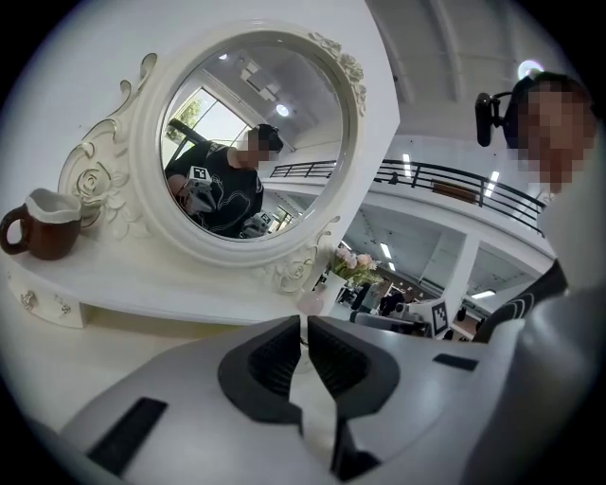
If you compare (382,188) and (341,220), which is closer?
(341,220)

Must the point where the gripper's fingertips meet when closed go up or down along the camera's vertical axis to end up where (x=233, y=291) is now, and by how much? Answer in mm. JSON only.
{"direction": "down", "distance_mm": 59}

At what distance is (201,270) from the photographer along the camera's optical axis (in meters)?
0.260

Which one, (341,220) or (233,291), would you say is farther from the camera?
(341,220)

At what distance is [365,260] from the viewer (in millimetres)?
485

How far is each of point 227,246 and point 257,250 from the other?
0.220ft

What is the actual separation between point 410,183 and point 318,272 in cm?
323.4

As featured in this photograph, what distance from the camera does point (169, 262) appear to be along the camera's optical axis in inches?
8.45

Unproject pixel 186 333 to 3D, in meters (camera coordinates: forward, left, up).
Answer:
(0.207, 0.228, -0.177)

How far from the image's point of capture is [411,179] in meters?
2.441

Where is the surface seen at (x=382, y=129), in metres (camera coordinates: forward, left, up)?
(0.501, -0.368, 0.531)

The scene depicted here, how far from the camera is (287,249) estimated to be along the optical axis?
0.378 meters

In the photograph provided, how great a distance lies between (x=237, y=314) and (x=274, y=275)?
0.546 ft

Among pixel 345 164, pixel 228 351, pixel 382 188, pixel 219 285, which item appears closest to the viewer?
pixel 228 351

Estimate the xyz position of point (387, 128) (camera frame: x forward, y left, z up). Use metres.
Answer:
(0.548, -0.440, 0.597)

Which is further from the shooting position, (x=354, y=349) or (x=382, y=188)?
(x=382, y=188)

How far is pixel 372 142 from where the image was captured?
0.470 m

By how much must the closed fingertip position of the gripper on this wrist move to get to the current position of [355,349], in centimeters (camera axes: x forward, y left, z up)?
(-5.5, -1.6, 0.5)

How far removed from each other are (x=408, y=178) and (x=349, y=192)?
3165mm

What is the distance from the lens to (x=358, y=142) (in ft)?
1.307

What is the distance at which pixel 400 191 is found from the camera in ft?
7.368

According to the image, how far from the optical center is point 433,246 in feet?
8.310

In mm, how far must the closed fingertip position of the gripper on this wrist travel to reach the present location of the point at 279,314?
273

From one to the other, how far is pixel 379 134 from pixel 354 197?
1.106 feet

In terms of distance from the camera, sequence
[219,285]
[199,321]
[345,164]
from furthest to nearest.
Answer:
[345,164]
[219,285]
[199,321]

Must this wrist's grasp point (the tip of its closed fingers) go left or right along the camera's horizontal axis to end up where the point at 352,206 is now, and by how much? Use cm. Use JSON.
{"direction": "right", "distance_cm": 19.7}

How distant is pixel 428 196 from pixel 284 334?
294.3cm
